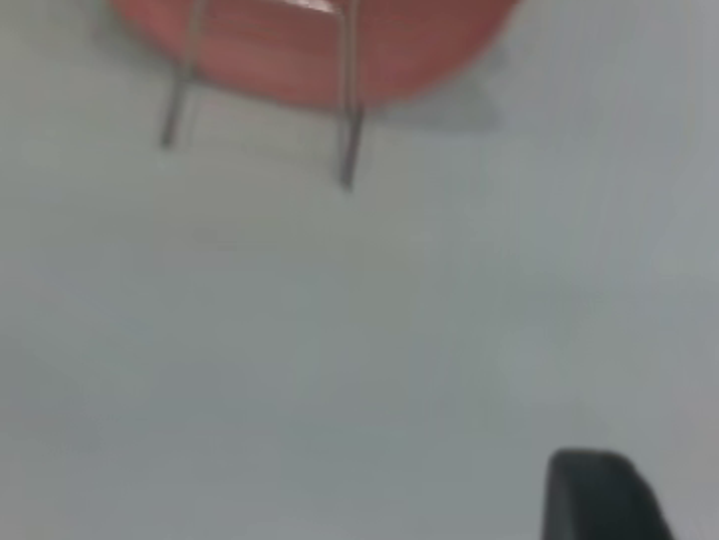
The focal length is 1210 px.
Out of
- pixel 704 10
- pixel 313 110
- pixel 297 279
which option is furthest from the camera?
pixel 704 10

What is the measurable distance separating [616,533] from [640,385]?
41.7 centimetres

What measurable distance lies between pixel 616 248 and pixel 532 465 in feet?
0.383

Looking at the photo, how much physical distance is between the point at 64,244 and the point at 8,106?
0.082 m

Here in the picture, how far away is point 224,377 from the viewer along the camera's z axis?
0.487 meters

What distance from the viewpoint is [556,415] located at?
500mm

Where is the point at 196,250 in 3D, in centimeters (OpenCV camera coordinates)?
(-7.0, -0.9, 51.9)

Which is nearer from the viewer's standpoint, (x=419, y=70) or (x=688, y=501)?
(x=688, y=501)

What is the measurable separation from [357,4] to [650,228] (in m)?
0.166

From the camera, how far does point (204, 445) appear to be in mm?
470

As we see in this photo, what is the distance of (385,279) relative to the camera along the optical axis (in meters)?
0.524

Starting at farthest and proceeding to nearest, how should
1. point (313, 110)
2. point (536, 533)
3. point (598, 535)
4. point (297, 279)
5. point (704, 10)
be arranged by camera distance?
point (704, 10)
point (313, 110)
point (297, 279)
point (536, 533)
point (598, 535)

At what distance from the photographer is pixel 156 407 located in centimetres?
47.6

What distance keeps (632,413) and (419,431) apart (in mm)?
89

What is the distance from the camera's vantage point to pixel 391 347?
506mm

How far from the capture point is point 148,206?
1.730 ft

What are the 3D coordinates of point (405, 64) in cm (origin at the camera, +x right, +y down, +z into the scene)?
(2.1, -9.3, 54.8)

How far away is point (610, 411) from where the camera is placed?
1.656 feet

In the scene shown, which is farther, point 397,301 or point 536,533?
point 397,301

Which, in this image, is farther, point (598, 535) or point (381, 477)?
point (381, 477)

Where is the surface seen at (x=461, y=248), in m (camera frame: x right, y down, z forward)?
(0.045, -0.010, 0.538)

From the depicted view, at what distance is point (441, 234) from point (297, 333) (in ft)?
0.276

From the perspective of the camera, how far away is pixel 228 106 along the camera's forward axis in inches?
22.21
